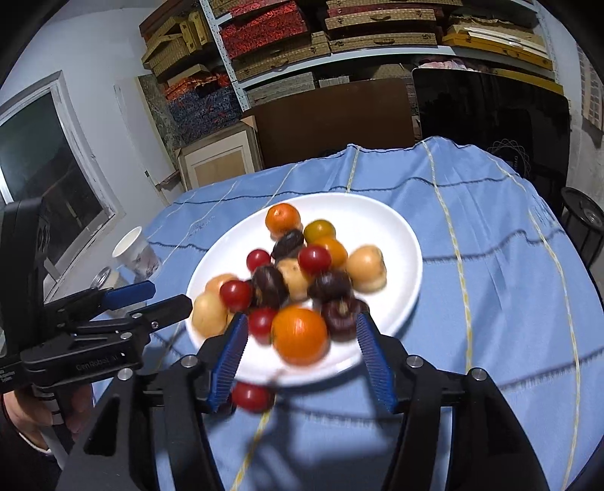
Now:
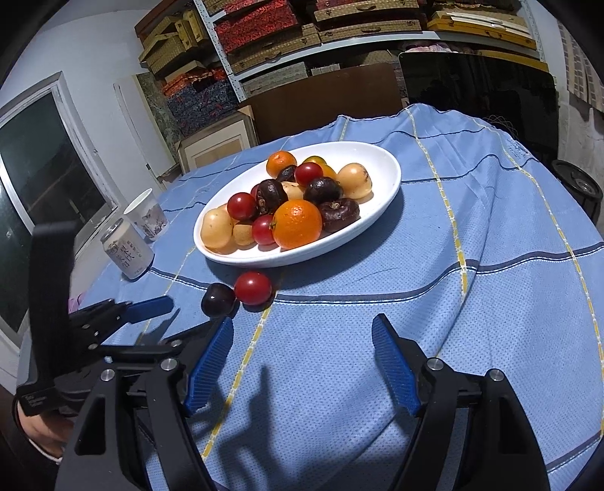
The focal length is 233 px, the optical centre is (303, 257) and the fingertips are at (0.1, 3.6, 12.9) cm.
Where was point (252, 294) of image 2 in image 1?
[249, 404]
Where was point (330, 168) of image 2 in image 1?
[339, 244]
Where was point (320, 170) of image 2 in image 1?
[328, 258]
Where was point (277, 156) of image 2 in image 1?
[278, 211]
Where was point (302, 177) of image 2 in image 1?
[307, 266]
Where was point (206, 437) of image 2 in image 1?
out of view
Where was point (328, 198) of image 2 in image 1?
[335, 296]
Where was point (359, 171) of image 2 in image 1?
[375, 261]
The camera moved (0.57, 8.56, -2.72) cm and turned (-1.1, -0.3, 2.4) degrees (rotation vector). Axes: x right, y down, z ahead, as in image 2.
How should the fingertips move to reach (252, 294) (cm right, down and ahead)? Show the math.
Match in image 1: (249, 404)
Lens distortion: too large to triangulate
Depth by eye: about 17.8 cm
Right of the camera = (x - centre x) * depth / focal length = (252 - 303) * 17.8 / 233 = -3.9 cm
Down from the camera = (y - centre y) * depth / focal length = (294 - 257) * 17.8 / 233 = 2.8 cm
From the fingertips = (right, down, depth) - fingertips = (-3.9, 2.8, 17.8) - (0.1, 3.6, 12.9) = (-4.0, -0.8, 4.9) cm
Between the fingers? no
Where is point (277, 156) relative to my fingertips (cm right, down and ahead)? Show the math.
Match in image 1: (278, 211)
Lens distortion: too large to triangulate
Depth by eye: about 31.8 cm
Right of the camera: about -3.8 cm
Down from the camera: about -14.7 cm
From the fingertips = (right, down, depth) - fingertips = (-3.8, -14.7, 31.8) - (0.1, 3.6, 12.9) = (-3.9, -18.3, 18.9) cm
Between the fingers? no
